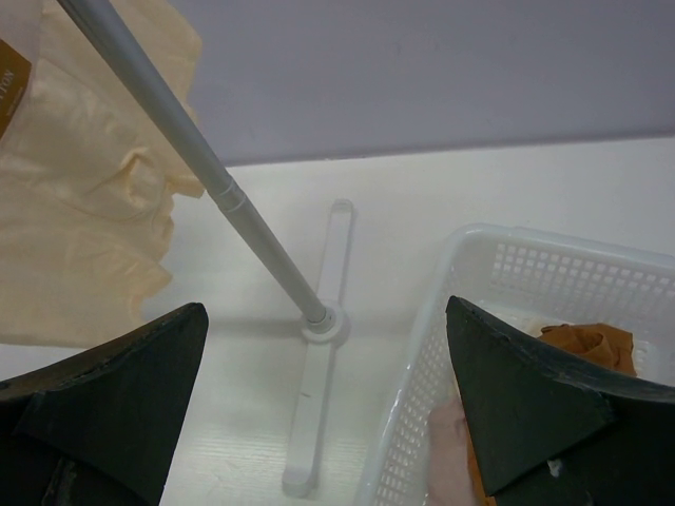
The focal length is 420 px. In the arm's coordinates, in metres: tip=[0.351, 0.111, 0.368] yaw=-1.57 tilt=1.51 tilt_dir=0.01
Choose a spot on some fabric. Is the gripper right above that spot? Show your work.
Fabric: at (92, 174)
Going straight down, the gripper lands at: (407, 462)
Gap right in the image ≈ -0.188 m
Gap up in the image ≈ 0.156 m
Image right, in the arm's axes = (cos(yaw), sin(yaw)) = (cos(-1.57), sin(-1.57)) = (0.001, -1.000)
Image up, in the arm's axes = (-sin(yaw), cos(yaw)) = (1.000, 0.001)
Move = gap right · image right + gap up · image up = -0.188 · (0.001, -1.000) + 0.156 · (1.000, 0.001) = (0.156, 0.188) m
Goal = tip + move = (0.351, 0.111) + (0.156, 0.188) = (0.507, 0.299) m
Distance to move = √(0.156² + 0.188²) = 0.244 m
Lined up (within 0.02 m)? 0.244 ≥ 0.02, so no
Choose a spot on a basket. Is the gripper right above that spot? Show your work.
Basket: at (535, 278)
Going straight down, the gripper lands at: (407, 462)
Gap right in the image ≈ 0.153 m
Gap up in the image ≈ 0.168 m
Image right, in the arm's axes = (cos(yaw), sin(yaw)) = (cos(-1.57), sin(-1.57)) = (0.001, -1.000)
Image up, in the arm's axes = (-sin(yaw), cos(yaw)) = (1.000, 0.001)
Move = gap right · image right + gap up · image up = 0.153 · (0.001, -1.000) + 0.168 · (1.000, 0.001) = (0.168, -0.153) m
Goal = tip + move = (0.351, 0.111) + (0.168, -0.153) = (0.519, -0.042) m
Distance to move = √(0.168² + (-0.153)²) = 0.227 m
Lined up (within 0.02 m)? 0.227 ≥ 0.02, so no
